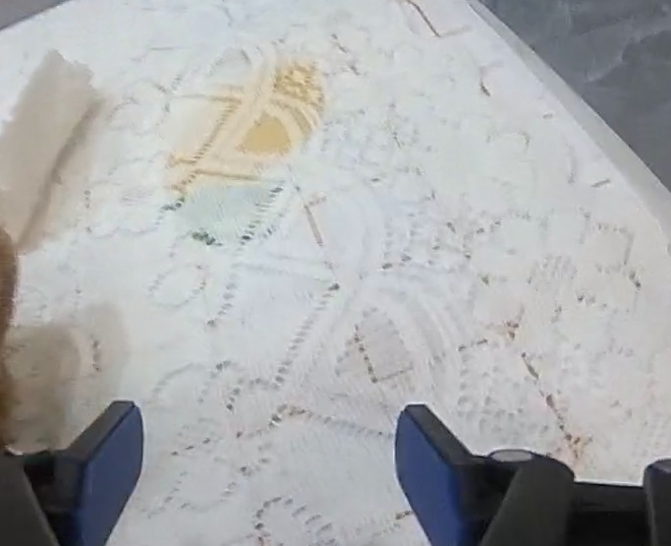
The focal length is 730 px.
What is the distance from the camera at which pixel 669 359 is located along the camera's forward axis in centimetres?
21.1

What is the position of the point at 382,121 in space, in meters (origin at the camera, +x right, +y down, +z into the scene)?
(0.021, -0.065, 0.315)

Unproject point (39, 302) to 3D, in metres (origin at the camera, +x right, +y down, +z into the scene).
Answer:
(-0.122, 0.013, 0.290)

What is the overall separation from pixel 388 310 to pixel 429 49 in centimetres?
15.4

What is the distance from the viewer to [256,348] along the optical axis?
0.250 meters

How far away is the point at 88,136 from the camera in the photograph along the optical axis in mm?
362

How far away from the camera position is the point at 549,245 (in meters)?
0.250

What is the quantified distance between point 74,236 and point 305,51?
147 mm

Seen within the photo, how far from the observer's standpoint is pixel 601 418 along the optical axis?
206 mm

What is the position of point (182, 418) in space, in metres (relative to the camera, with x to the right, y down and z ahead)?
(-0.050, 0.049, 0.239)

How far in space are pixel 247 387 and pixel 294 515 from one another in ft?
0.165

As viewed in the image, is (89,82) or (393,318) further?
(89,82)

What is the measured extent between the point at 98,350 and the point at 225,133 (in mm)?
122

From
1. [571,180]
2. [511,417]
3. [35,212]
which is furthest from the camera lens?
[35,212]

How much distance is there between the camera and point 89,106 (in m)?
0.381

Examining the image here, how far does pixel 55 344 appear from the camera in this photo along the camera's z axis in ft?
0.896

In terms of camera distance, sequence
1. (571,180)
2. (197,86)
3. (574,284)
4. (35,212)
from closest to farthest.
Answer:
1. (574,284)
2. (571,180)
3. (35,212)
4. (197,86)

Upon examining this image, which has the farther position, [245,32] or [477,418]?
[245,32]

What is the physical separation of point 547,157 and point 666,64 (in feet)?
2.421

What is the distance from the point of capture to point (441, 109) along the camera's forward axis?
31.2cm

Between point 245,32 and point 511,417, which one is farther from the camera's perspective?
point 245,32

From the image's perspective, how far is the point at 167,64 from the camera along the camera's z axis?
388mm

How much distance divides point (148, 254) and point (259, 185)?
54 millimetres
